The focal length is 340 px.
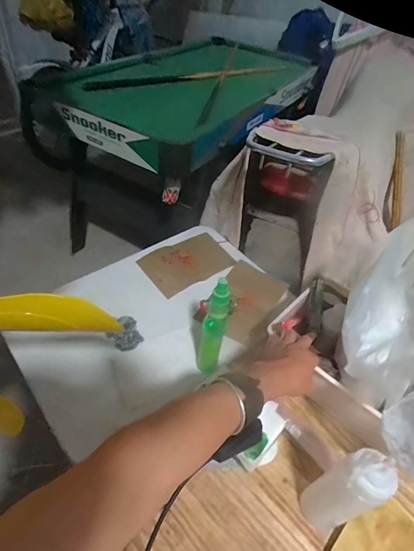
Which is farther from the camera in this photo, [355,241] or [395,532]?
[355,241]

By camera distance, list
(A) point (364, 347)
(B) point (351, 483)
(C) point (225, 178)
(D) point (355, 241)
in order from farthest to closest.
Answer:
1. (C) point (225, 178)
2. (D) point (355, 241)
3. (A) point (364, 347)
4. (B) point (351, 483)

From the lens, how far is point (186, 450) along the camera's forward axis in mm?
281

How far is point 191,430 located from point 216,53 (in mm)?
1857

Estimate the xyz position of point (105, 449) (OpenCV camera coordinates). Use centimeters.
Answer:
(-7.5, 13.0, 25.1)

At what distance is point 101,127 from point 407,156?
1.21m

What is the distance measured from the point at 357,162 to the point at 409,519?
2.124ft

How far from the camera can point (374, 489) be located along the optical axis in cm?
38.1

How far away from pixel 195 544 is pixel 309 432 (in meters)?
0.25

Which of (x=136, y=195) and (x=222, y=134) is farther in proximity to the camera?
(x=136, y=195)

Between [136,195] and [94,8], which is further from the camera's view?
[94,8]

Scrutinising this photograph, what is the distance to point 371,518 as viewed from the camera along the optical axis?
19.36 inches

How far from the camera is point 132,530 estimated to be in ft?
0.76

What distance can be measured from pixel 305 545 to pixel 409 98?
4.688 ft

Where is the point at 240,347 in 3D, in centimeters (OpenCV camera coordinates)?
(7.1, 15.2, 71.3)

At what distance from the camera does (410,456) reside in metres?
0.40

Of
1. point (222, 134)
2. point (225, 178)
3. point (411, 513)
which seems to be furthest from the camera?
point (222, 134)

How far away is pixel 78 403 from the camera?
639mm

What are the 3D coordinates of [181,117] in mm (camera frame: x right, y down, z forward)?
(-105, -644, 1373)

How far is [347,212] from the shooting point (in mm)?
785

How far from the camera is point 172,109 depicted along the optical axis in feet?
4.46

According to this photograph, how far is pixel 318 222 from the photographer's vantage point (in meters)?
0.77

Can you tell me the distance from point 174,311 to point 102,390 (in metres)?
0.22
